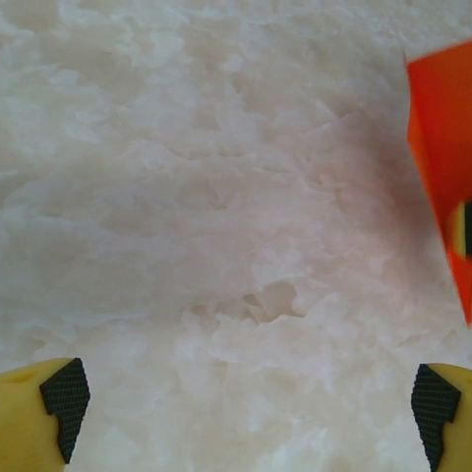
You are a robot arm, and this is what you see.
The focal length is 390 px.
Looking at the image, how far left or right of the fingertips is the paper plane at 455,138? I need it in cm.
Right by 14.8 cm.
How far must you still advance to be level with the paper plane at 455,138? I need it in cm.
21.3 cm.
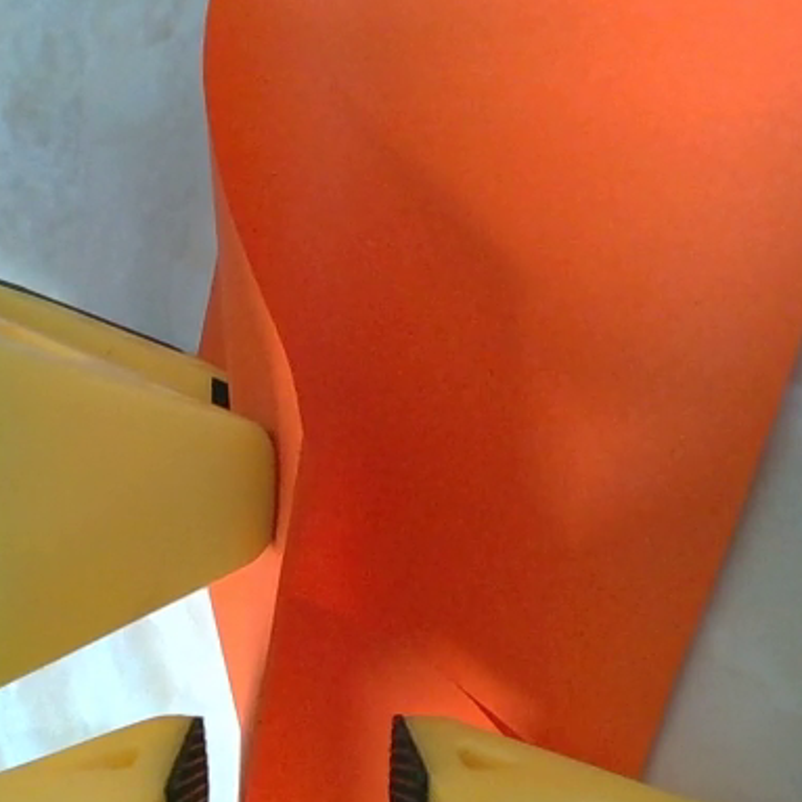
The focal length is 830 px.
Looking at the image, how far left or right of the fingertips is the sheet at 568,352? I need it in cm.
Right by 3.1 cm.
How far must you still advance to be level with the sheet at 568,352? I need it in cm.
2.2 cm.
